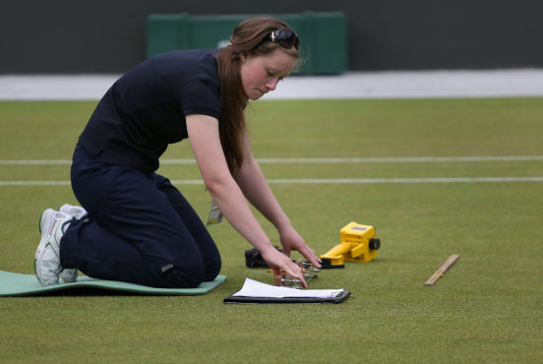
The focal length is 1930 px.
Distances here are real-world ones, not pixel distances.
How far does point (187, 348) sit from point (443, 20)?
101 ft

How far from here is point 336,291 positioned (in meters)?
8.93

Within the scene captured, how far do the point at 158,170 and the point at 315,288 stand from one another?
8.05 m

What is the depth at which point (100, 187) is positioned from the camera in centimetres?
920

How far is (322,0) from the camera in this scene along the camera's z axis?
124ft

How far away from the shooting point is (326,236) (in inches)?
477

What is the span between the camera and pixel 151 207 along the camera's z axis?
922 centimetres

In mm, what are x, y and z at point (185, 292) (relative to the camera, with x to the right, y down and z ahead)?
(-408, 525, 9131)

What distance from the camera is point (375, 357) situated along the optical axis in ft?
23.6

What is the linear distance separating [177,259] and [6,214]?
461 centimetres

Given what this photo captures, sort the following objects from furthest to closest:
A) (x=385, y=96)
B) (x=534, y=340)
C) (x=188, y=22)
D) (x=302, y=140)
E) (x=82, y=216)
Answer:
(x=188, y=22)
(x=385, y=96)
(x=302, y=140)
(x=82, y=216)
(x=534, y=340)

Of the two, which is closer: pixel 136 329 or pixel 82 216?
pixel 136 329

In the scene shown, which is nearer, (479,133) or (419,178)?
(419,178)

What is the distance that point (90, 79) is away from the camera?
122 ft

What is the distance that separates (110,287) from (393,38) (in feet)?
95.8

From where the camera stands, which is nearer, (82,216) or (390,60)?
(82,216)

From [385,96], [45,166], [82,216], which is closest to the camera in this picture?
[82,216]

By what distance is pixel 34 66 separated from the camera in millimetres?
38082

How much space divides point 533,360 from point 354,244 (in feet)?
11.4

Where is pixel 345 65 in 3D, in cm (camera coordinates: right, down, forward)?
(144, -226, 3735)

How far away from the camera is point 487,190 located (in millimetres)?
15254

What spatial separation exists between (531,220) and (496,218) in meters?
0.29

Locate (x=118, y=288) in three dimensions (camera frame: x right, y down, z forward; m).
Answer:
(-0.72, 0.50, 9.06)
